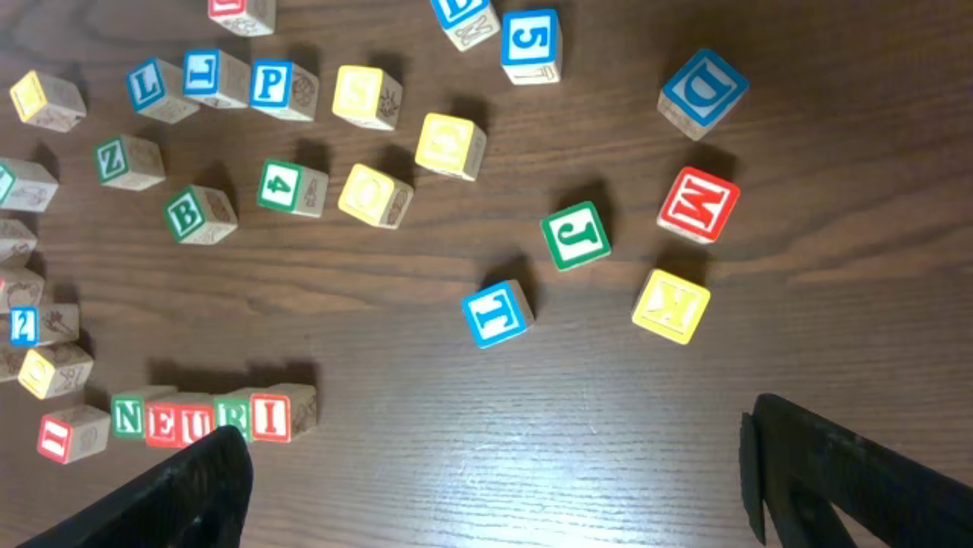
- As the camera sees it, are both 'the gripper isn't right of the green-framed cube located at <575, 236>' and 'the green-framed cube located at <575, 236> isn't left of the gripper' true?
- yes
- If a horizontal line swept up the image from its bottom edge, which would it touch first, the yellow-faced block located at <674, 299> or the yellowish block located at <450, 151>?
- the yellow-faced block
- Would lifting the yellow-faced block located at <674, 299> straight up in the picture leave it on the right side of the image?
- yes
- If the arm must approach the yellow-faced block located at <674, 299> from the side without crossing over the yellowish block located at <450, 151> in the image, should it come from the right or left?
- right
